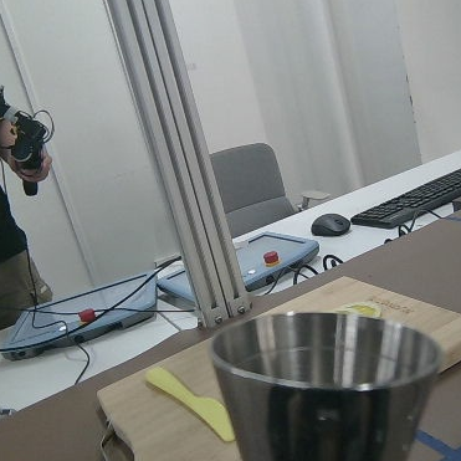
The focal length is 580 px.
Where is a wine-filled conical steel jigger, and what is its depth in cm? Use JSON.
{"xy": [324, 390], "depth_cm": 17.8}
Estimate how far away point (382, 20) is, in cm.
250.9
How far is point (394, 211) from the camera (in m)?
1.334
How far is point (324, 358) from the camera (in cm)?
22.9
